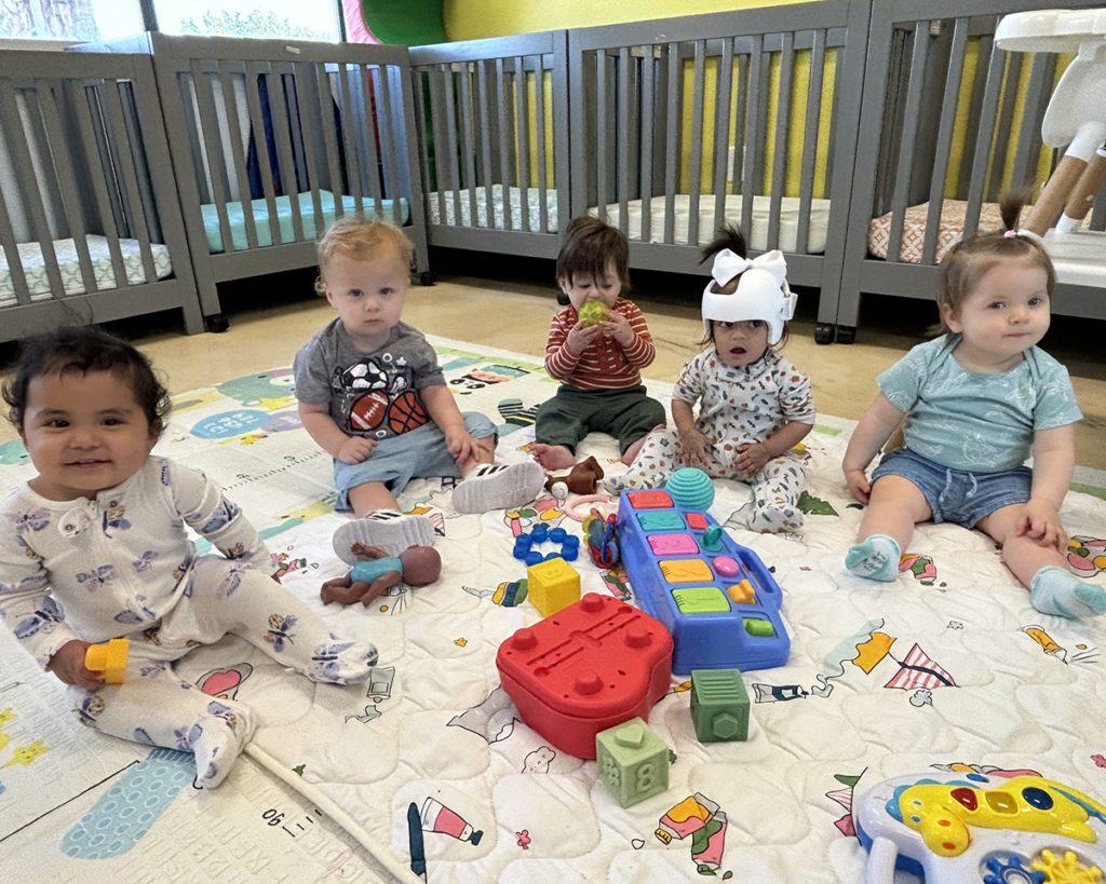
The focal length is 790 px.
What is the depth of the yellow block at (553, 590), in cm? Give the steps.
Edges: (554, 558), (553, 613)
Physical size ~ 7.8 cm
Apparent size = sqrt((554 - 553)**2 + (613 - 558)**2) = 55 px
Distance from the camera = focal length * physical size / apparent size = 790 * 7.8 / 55 = 112.0 cm
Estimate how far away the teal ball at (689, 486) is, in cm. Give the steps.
Edges: (665, 489), (714, 489)
Physical size ~ 8.1 cm
Apparent size = 714 - 665 = 49 px
Distance from the camera = focal length * physical size / apparent size = 790 * 8.1 / 49 = 130.6 cm
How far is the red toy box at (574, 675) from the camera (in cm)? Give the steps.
Edges: (525, 722), (659, 621)
Physical size ~ 19.2 cm
Apparent size = sqrt((659 - 525)**2 + (722 - 621)**2) = 168 px
Distance from the camera = focal length * physical size / apparent size = 790 * 19.2 / 168 = 90.3 cm
